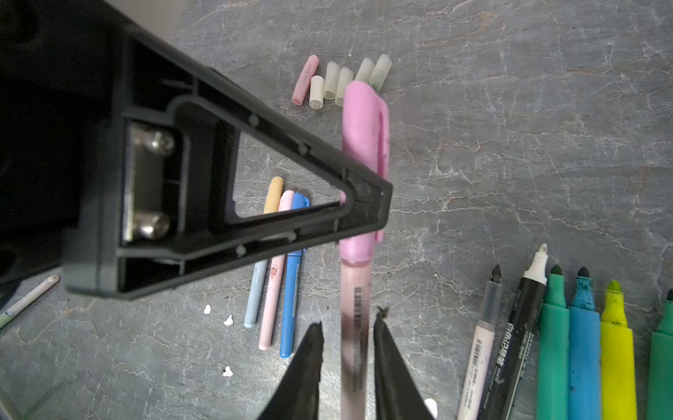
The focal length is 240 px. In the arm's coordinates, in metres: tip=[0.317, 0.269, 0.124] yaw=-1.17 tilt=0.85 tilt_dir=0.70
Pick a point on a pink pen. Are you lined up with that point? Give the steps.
Pink pen: at (355, 302)
Where the gripper would land if lowered straight down: (342, 337)
Offset right in the image ≈ 0.008 m
Offset up in the image ≈ 0.013 m
Image right, in the arm's axes = (cos(yaw), sin(yaw)) = (cos(-1.17), sin(-1.17)) = (0.390, -0.921)
Image up, in the arm's axes = (-sin(yaw), cos(yaw)) = (0.921, 0.390)
Move = offset right × image right + offset up × image up = 0.008 × (0.390, -0.921) + 0.013 × (0.921, 0.390) = (0.015, -0.002) m
New position = tip + move = (0.317, 0.269) + (0.015, -0.002) = (0.332, 0.267) m
Distance to move = √(0.015² + (-0.002)²) = 0.015 m
Lined up (within 0.02 m)? 0.015 < 0.02, so yes
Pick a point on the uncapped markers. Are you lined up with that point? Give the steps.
Uncapped markers: at (583, 346)
Where the gripper would land if lowered straight down: (342, 337)
Offset right in the image ≈ 0.122 m
Offset up in the image ≈ -0.016 m
Image right, in the arm's axes = (cos(yaw), sin(yaw)) = (cos(-1.17), sin(-1.17)) = (0.390, -0.921)
Image up, in the arm's axes = (-sin(yaw), cos(yaw)) = (0.921, 0.390)
Move = offset right × image right + offset up × image up = 0.122 × (0.390, -0.921) + (-0.016) × (0.921, 0.390) = (0.033, -0.119) m
New position = tip + move = (0.317, 0.269) + (0.033, -0.119) = (0.350, 0.150) m
Distance to move = √(0.033² + (-0.119)²) = 0.123 m
Lined up (within 0.02 m)? 0.123 ≥ 0.02, so no
